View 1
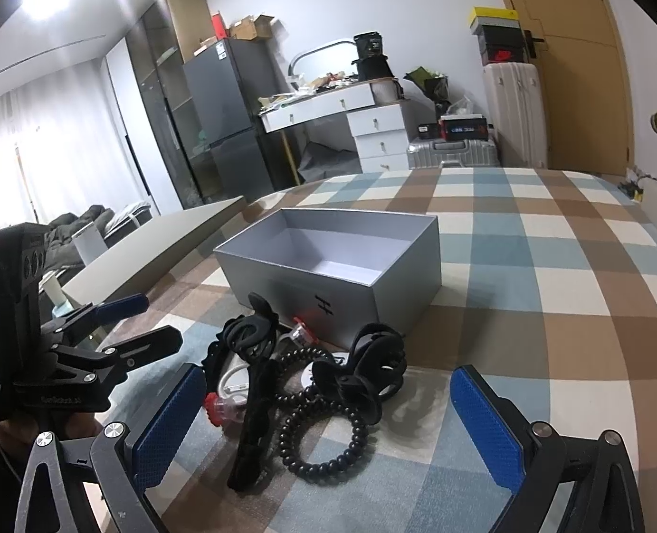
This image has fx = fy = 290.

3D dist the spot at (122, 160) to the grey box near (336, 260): 352.0 centimeters
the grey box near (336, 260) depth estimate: 30.9 centimeters
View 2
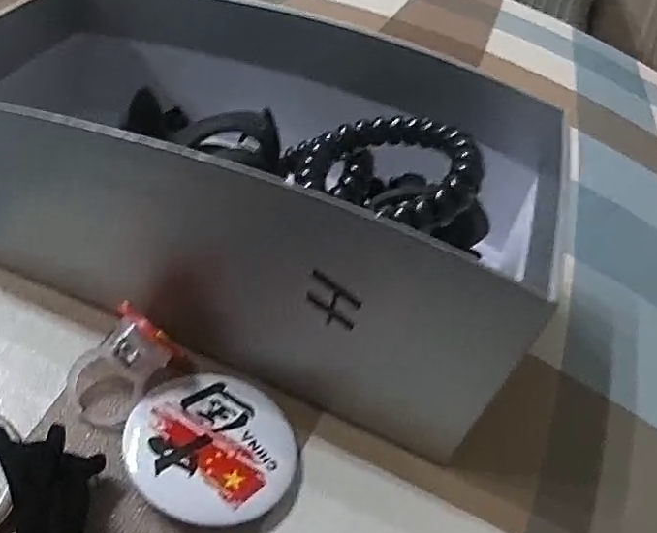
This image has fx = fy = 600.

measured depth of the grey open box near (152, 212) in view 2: 13.3 centimeters
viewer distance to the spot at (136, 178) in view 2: 12.8 centimeters
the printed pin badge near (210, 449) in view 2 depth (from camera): 13.4 centimeters
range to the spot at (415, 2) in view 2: 42.2 centimeters
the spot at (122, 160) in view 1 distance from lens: 260.3 centimeters
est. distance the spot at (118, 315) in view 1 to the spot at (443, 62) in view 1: 212.7 centimeters
